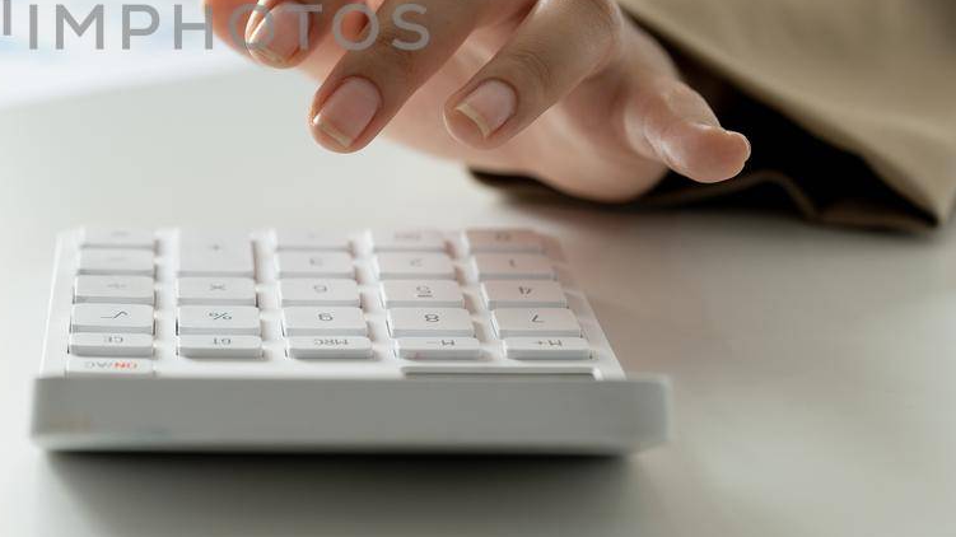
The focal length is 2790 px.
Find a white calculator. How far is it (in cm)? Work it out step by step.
Position in the image: (331, 344)
Endpoints: (50, 332), (667, 387)
Span in the image = sqrt((667 - 50)^2 + (387 - 332)^2) = 619 px
Actual span ≈ 11.4 cm
Depth = focal length * actual span / span in the image = 2790 * 11.4 / 619 = 51.4 cm
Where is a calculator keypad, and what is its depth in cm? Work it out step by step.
Position in the image: (327, 302)
Endpoints: (66, 302), (588, 309)
Span in the image = sqrt((588 - 66)^2 + (309 - 302)^2) = 522 px
Actual span ≈ 9.9 cm
Depth = focal length * actual span / span in the image = 2790 * 9.9 / 522 = 52.9 cm
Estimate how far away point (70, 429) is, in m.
0.499
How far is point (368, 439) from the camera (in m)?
0.496
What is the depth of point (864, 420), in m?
0.523
